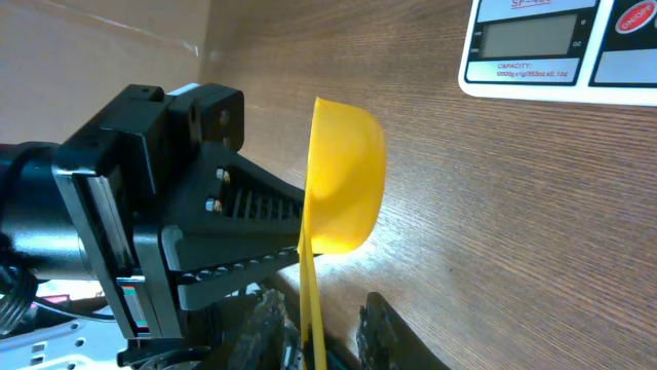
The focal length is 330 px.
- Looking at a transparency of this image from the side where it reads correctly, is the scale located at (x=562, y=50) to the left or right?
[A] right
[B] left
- A
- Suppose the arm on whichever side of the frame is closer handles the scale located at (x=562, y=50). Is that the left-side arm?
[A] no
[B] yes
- A
